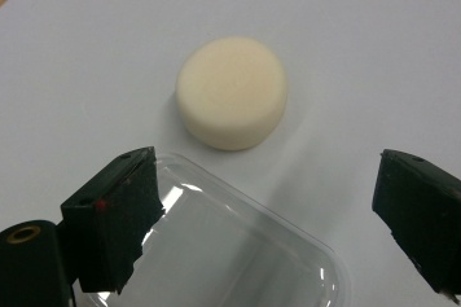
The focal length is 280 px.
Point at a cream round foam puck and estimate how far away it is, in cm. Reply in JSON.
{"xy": [235, 91], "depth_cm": 15.5}
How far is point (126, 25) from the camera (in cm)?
22.7
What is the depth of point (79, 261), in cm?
6.7
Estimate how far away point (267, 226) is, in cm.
16.5
